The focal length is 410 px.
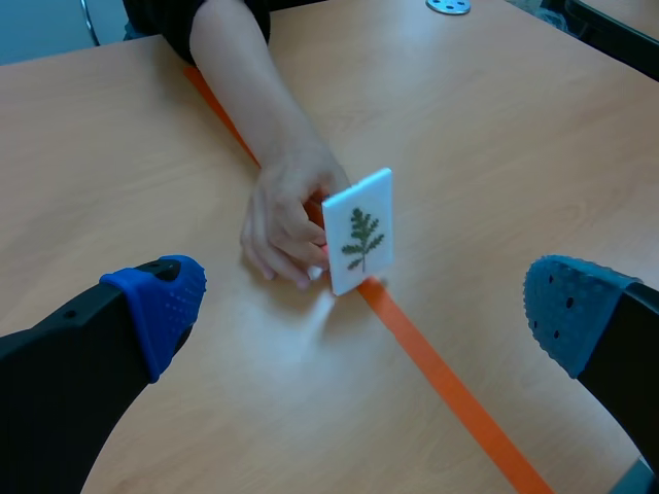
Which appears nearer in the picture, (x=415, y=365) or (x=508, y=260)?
(x=415, y=365)

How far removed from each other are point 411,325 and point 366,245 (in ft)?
0.249

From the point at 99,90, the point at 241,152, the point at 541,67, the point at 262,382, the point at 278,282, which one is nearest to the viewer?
the point at 262,382

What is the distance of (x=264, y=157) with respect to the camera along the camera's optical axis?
352 millimetres

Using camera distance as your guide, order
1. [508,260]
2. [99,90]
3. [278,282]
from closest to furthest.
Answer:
[278,282] → [508,260] → [99,90]

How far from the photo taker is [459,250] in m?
0.361

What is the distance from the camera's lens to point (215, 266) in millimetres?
333

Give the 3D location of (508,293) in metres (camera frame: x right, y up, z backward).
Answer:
(0.147, -0.033, -0.339)

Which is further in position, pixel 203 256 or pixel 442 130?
pixel 442 130

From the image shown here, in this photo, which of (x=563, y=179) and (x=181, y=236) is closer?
(x=181, y=236)

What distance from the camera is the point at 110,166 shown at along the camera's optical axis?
388mm

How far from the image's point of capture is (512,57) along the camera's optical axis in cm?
55.4

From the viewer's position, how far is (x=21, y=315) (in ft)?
0.975

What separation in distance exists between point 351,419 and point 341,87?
379 mm

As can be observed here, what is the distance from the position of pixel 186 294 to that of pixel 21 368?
0.043 metres

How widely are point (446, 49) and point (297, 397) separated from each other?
1.663ft

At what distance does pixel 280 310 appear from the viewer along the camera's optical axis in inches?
12.39

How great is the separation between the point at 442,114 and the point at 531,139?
0.106 meters

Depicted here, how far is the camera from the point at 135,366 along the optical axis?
0.089 metres

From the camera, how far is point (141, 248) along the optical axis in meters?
0.338

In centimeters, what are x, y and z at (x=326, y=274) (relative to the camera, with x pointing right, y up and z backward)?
(-0.5, -1.6, -33.6)

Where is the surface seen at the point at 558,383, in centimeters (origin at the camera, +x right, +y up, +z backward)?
(16.7, -9.5, -29.7)

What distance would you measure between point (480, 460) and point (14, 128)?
0.518 metres
